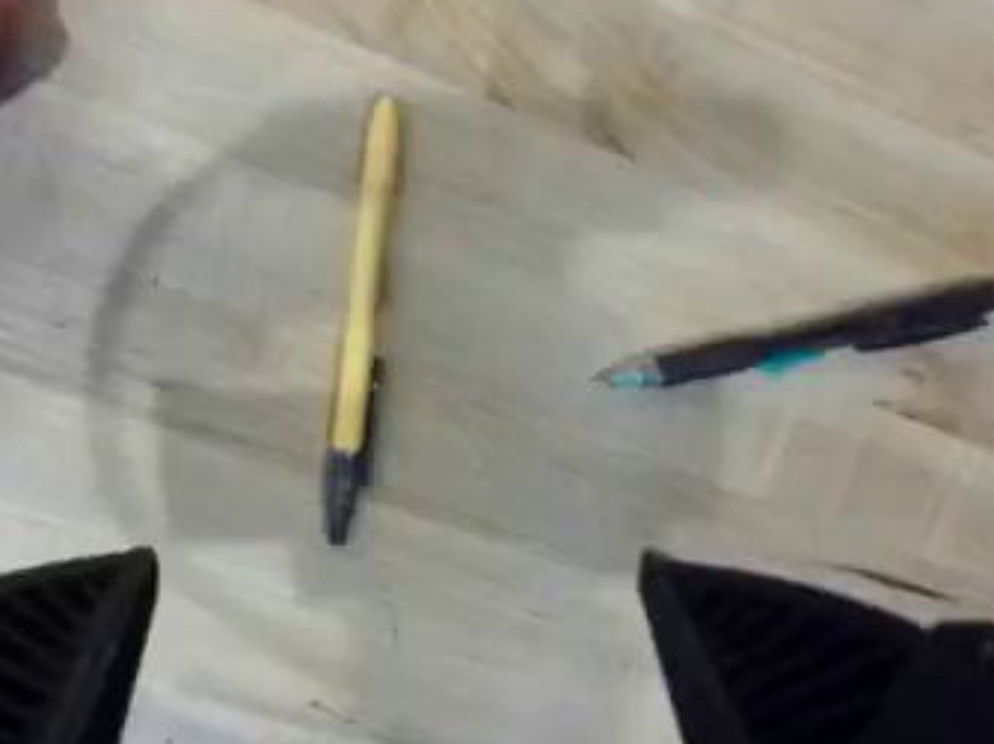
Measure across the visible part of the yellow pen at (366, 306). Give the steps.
Actual size ≈ 14.7 cm
Endpoints: (336, 544), (393, 100)
Size in the image = √((393 - 336)² + (544 - 100)²) = 448 px
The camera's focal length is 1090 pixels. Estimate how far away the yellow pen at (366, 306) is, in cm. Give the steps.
Distance from the camera = focal length · actual size / size in the image = 1090 · 14.7 / 448 = 35.8 cm
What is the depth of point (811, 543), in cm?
39.9
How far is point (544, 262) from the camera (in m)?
0.363
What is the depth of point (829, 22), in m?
0.351
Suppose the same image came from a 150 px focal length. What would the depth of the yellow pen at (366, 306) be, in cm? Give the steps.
Distance from the camera = focal length · actual size / size in the image = 150 · 14.7 / 448 = 4.9 cm
